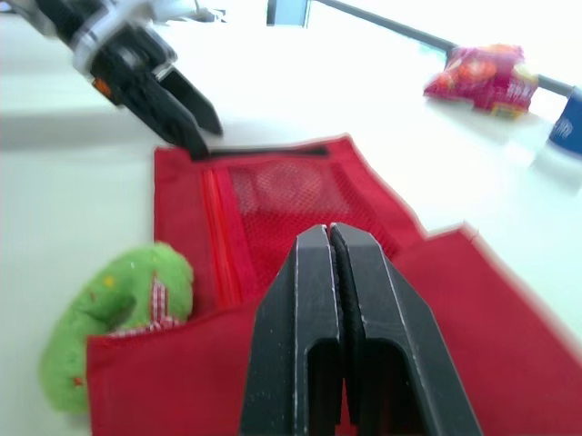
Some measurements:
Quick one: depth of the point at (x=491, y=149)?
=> About 41.0 cm
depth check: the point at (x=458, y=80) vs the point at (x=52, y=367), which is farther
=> The point at (x=458, y=80)
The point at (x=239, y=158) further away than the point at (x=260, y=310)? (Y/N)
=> Y
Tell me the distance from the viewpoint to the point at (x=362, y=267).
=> About 6.9 cm
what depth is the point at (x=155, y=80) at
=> About 28.2 cm
